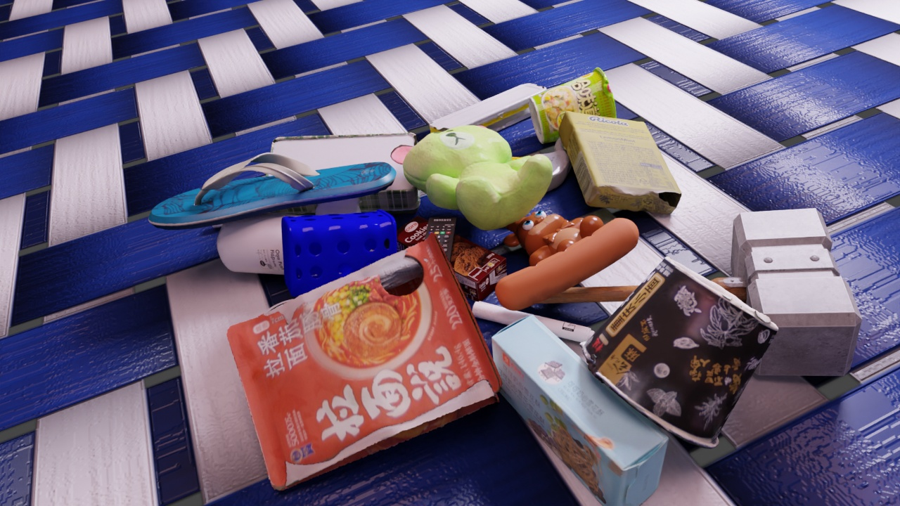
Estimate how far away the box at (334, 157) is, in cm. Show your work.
Endpoints: (270, 148), (414, 144)
Actual size ~ 19.6 cm
Size in pixels = sqrt((414 - 270)**2 + (148 - 144)**2) = 144 px
Focal length ~ 650 px
Distance from the camera = focal length * actual size / size in pixels = 650 * 19.6 / 144 = 88.5 cm
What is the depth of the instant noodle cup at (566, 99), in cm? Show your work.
Endpoints: (532, 121), (611, 90)
Actual size ~ 12.6 cm
Size in pixels = sqrt((611 - 532)**2 + (121 - 90)**2) = 85 px
Distance from the camera = focal length * actual size / size in pixels = 650 * 12.6 / 85 = 96.4 cm
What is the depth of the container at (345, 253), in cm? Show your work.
Endpoints: (282, 250), (398, 250)
Actual size ~ 12.9 cm
Size in pixels = 398 - 282 = 116 px
Distance from the camera = focal length * actual size / size in pixels = 650 * 12.9 / 116 = 72.3 cm
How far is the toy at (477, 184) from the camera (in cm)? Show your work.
Endpoints: (415, 144), (537, 204)
Actual size ~ 16.7 cm
Size in pixels = sqrt((537 - 415)**2 + (204 - 144)**2) = 136 px
Distance from the camera = focal length * actual size / size in pixels = 650 * 16.7 / 136 = 79.8 cm
